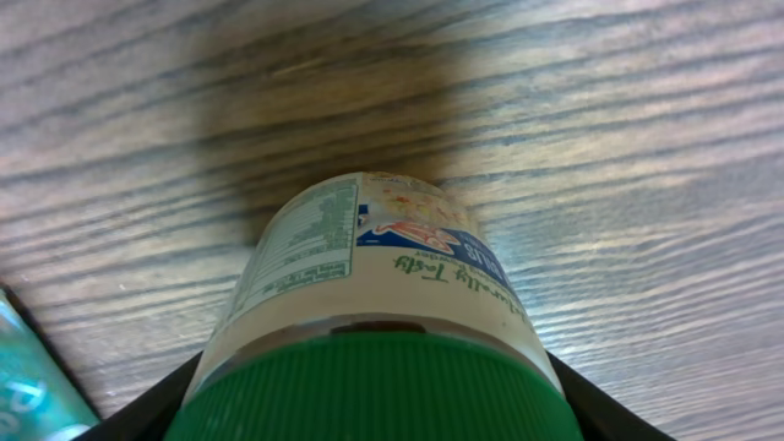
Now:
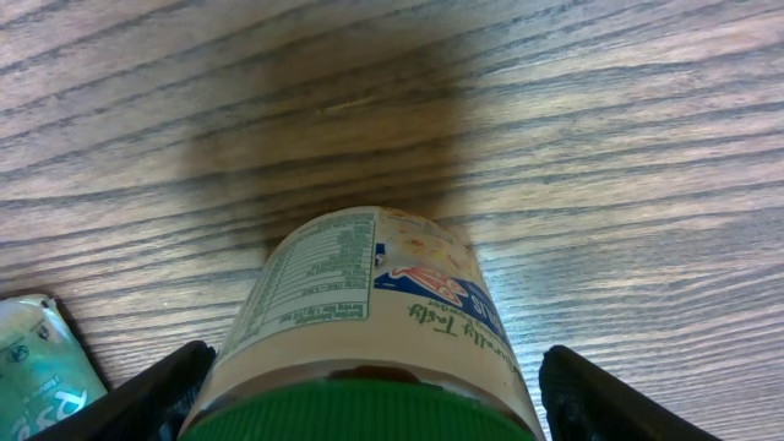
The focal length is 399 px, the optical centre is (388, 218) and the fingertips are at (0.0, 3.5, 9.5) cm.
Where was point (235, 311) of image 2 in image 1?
[196, 292]
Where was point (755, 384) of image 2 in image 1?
[723, 343]
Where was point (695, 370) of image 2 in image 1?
[665, 332]
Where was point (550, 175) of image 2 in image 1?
[510, 136]
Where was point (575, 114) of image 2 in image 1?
[531, 71]
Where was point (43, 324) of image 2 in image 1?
out of view
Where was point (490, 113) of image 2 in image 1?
[443, 72]
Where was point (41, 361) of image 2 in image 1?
out of view
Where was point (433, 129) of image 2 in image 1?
[386, 90]
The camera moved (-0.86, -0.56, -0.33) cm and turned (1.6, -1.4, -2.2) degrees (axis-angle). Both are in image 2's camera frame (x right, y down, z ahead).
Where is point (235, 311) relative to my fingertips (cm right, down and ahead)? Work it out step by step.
Match in image 1: (196, 292)
Lens distortion: small
Without the rotation = (196, 292) rotated by (-1.6, 1.4, 2.2) degrees = (204, 295)
Shift in x = 204 - 235 = -31 px
Pixels from centre = 204 - 388 = -184 px
Depth = (focal length * move right - pixels from centre * move ahead) / shift = (399 * (-0.86) - (-184) * (-0.33)) / (-31) = (-343.14 - 60.72) / (-31) = -403.86 / (-31) = 13.0 cm
Right of the camera = (x - centre x) * depth / focal length = (235 - 388) * 13.0 / 399 = -5.0 cm
Down from the camera = (y - centre y) * depth / focal length = (311 - 218) * 13.0 / 399 = 3.0 cm
From the fingertips = (right, down, depth) - fingertips = (-5.0, 3.0, 13.0) - (0.0, 3.5, 9.5) = (-5.0, -0.5, 3.5) cm
Would the fingertips close on that exact spot? no
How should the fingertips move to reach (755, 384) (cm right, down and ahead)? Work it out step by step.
Match in image 1: (723, 343)
Lens distortion: small
Without the rotation = (723, 343) rotated by (-1.6, 1.4, 2.2) degrees = (738, 372)
Shift in x = 738 - 755 = -17 px
Pixels from centre = 738 - 388 = 350 px
Depth = (focal length * move right - pixels from centre * move ahead) / shift = (399 * (-0.86) - 350 * (-0.33)) / (-17) = (-343.14 - (-115.5)) / (-17) = -227.64 / (-17) = 13.4 cm
Right of the camera ≈ 12.5 cm
Down from the camera ≈ 5.6 cm
From the fingertips = (right, down, depth) - fingertips = (12.5, 5.6, 13.4) - (0.0, 3.5, 9.5) = (12.5, 2.1, 3.9) cm
Would the fingertips close on that exact spot? no
